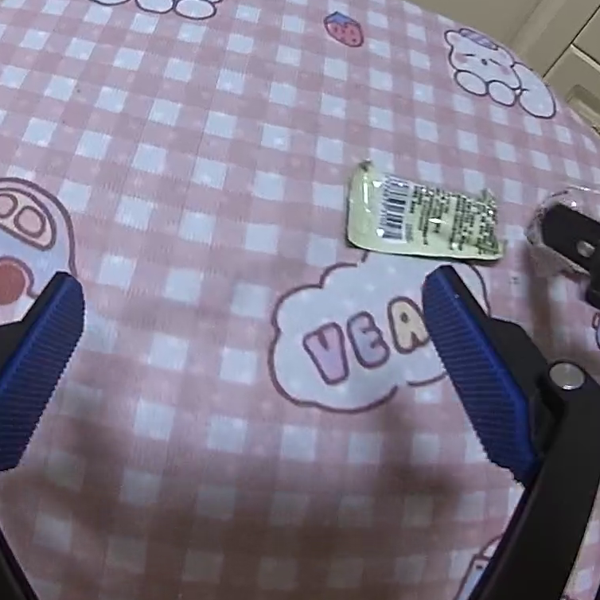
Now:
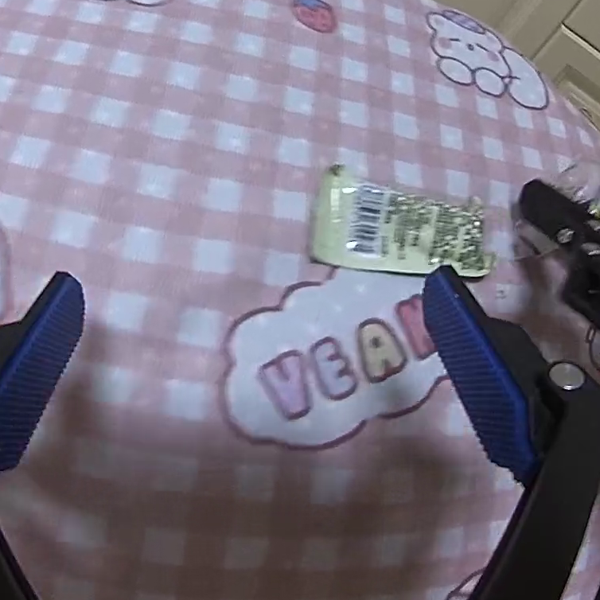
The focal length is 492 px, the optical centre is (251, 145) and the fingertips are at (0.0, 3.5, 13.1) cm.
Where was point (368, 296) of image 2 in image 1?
[397, 276]
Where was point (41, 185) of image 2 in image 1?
[104, 174]
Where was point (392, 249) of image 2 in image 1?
[417, 236]
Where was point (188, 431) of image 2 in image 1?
[239, 393]
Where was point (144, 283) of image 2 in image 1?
[200, 261]
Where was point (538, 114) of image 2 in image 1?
[546, 123]
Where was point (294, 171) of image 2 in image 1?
[329, 167]
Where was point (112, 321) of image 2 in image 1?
[170, 295]
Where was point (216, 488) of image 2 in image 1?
[264, 445]
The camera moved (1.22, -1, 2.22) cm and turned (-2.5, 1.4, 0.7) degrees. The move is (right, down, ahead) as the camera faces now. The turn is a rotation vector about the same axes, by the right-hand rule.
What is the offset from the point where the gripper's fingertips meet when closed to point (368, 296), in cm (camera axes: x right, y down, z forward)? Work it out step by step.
Match in image 1: (397, 276)
Lens distortion: small
Corrected for the turn = (397, 276) rotated by (2.5, -1.4, -0.7) degrees = (384, 251)
Shift in y = 251 - 296 = -45 px
Pixels from centre = 251 - 145 = 106 px
Depth = (focal length * move down - pixels from centre * move ahead) / shift = (492 * (-1) - 106 * 2.22) / (-45) = (-492 - 235.32) / (-45) = -727.32 / (-45) = 16.2 cm
Right of the camera ≈ 4.1 cm
Down from the camera ≈ 5.2 cm
Offset = (right, down, depth) - fingertips = (4.1, 5.2, 16.2) - (0.0, 3.5, 13.1) = (4.1, 1.7, 3.1) cm
Is that point where the fingertips would close? no
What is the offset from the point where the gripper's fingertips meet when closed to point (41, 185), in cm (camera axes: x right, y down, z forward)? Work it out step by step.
Match in image 1: (104, 174)
Lens distortion: too large to triangulate
Depth ≈ 15.8 cm
Right of the camera ≈ -7.2 cm
Down from the camera ≈ 1.4 cm
Offset = (right, down, depth) - fingertips = (-7.2, 1.4, 15.8) - (0.0, 3.5, 13.1) = (-7.2, -2.1, 2.7) cm
Is that point where the fingertips would close? no
